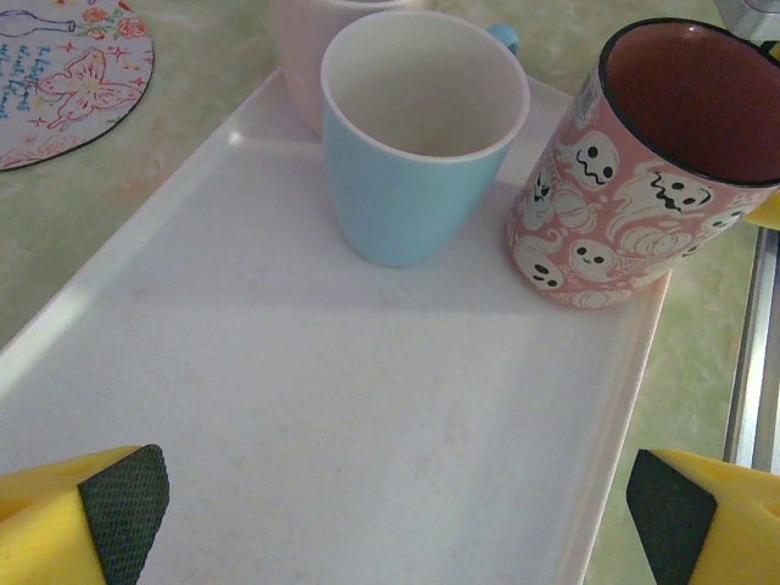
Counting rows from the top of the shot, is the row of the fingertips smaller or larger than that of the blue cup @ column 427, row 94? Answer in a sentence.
The row number is larger for the fingertips.
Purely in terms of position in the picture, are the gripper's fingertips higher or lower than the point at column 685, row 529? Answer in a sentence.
In the picture, the gripper's fingertips appear higher than the point at column 685, row 529.
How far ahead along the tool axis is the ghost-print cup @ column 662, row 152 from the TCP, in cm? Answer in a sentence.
The forward offset of the ghost-print cup @ column 662, row 152 from the gripper's fingertips along the tool axis is 10.1 cm.
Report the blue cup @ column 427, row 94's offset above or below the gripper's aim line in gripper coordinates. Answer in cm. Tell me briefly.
You'd move 4.3 cm up.
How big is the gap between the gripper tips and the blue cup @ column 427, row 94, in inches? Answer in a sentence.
From the fingertips, the distance to the blue cup @ column 427, row 94 comes to 7.3 in.
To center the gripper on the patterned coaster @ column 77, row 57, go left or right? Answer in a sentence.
The side of the gripper that the patterned coaster @ column 77, row 57 is on is the left.
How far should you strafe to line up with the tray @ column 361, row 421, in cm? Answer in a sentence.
Lining my fingers up with the tray @ column 361, row 421 takes a sideways move of 1.7 cm left.
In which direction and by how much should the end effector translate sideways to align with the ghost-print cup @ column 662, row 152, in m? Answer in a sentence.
Measured left/right from the fingertips, the ghost-print cup @ column 662, row 152 sits 0.092 m right.
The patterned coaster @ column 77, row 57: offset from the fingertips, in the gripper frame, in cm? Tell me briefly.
You'd move 20.7 cm left, 5.5 cm up and 26.6 cm forward.
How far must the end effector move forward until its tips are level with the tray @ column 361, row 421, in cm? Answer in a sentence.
The along-axis distance from the fingertips to the tray @ column 361, row 421 works out to 10.1 cm.
